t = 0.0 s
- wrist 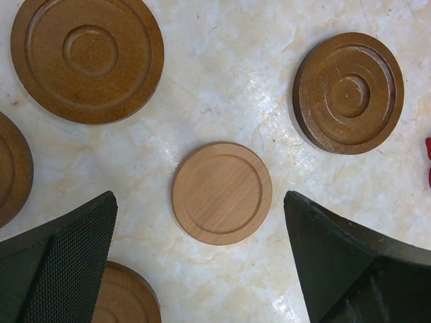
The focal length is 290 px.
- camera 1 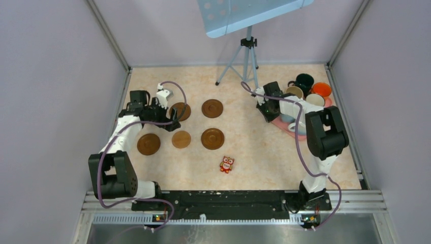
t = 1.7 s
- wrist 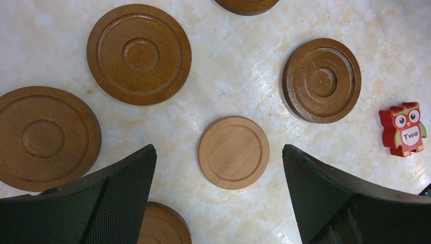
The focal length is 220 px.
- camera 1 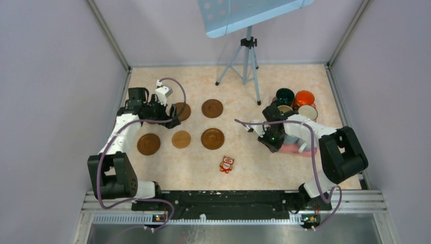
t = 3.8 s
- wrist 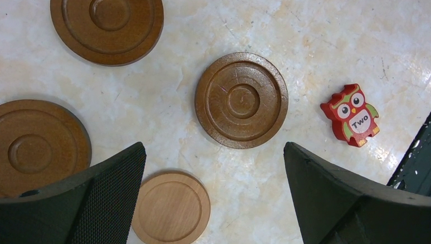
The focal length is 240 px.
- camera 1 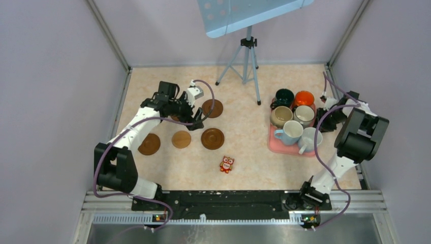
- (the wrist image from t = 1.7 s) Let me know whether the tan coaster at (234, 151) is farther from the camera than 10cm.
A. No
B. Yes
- B
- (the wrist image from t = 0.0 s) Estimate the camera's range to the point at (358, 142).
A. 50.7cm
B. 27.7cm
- B
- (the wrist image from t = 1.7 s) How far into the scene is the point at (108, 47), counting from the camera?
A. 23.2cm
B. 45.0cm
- A
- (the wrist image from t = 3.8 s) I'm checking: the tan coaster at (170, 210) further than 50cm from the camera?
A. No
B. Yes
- A
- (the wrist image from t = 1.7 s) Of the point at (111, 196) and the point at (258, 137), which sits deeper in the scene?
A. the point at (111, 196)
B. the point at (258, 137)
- B
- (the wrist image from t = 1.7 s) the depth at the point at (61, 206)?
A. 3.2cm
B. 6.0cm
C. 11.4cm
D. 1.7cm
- B
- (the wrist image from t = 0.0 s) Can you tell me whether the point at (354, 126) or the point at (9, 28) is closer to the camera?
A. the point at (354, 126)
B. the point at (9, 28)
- B
